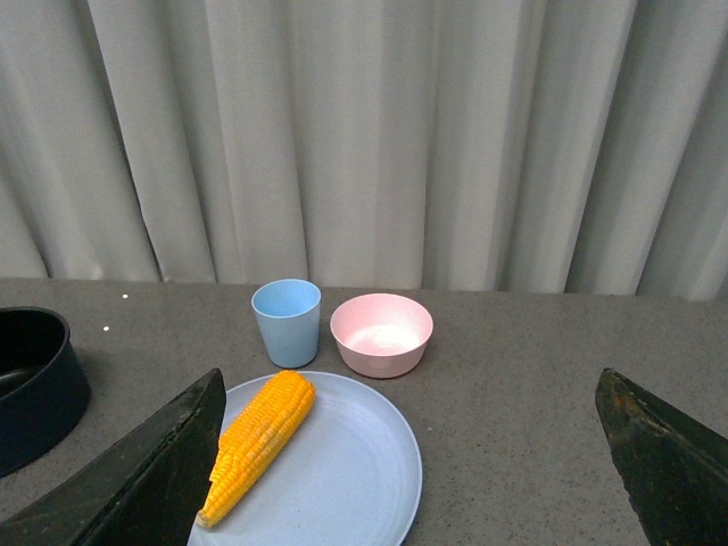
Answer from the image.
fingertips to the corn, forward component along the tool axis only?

The corn is 19.0 cm ahead.

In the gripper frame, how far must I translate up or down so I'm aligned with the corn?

A correction of 23.6 cm down.

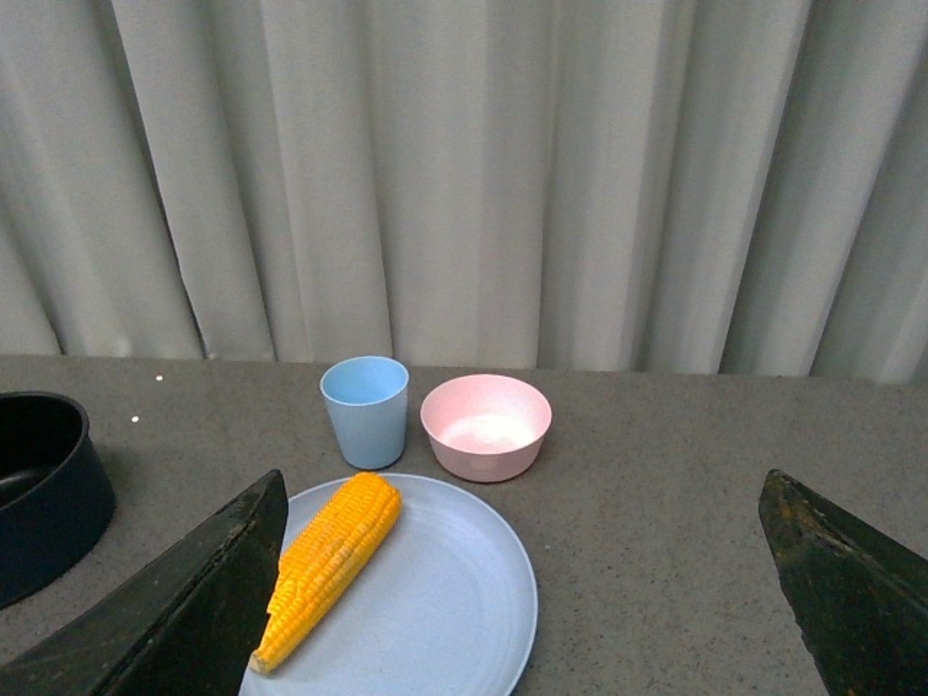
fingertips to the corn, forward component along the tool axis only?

The corn is 19.7 cm ahead.

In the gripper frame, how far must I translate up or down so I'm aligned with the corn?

A correction of 23.6 cm down.

